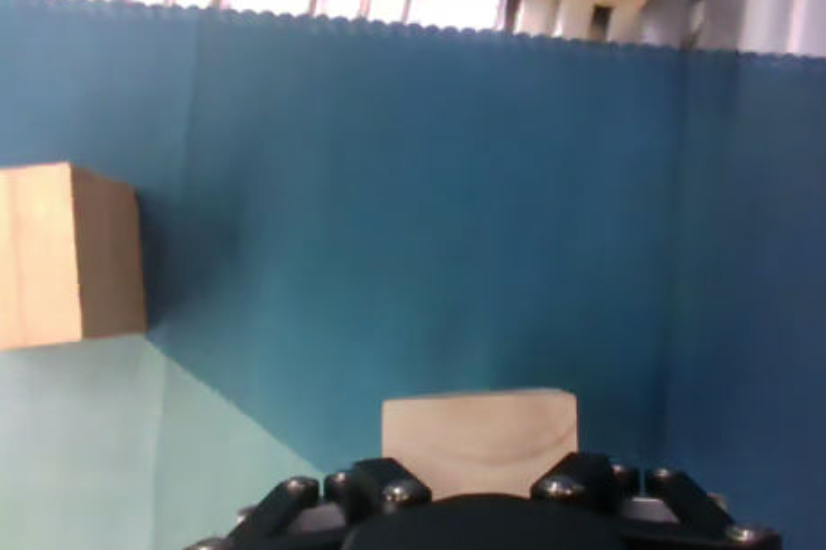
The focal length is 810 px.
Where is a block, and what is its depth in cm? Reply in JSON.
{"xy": [26, 232], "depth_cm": 32.8}
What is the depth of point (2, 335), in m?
0.325
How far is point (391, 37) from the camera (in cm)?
39.8
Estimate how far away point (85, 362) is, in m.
0.389
